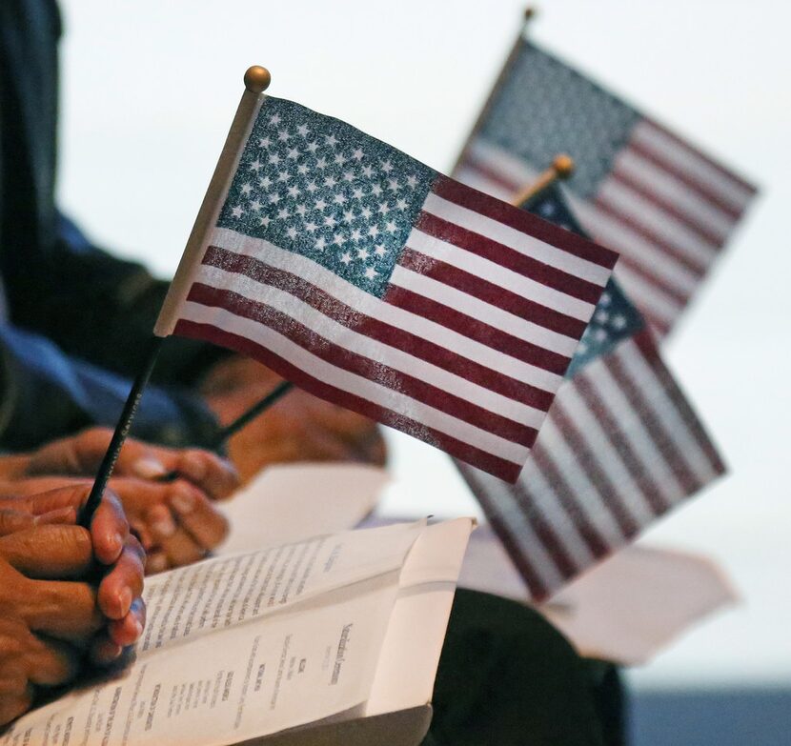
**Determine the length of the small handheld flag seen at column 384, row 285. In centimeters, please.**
About 16 centimeters.

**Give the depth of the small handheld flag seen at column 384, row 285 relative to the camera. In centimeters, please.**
Maybe 69 centimeters.

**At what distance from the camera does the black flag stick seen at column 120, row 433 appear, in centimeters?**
The black flag stick seen at column 120, row 433 sits about 63 centimeters away.

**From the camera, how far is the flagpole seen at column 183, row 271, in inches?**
Depth: 26 inches.

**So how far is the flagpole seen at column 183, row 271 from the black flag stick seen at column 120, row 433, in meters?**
About 0.07 meters.

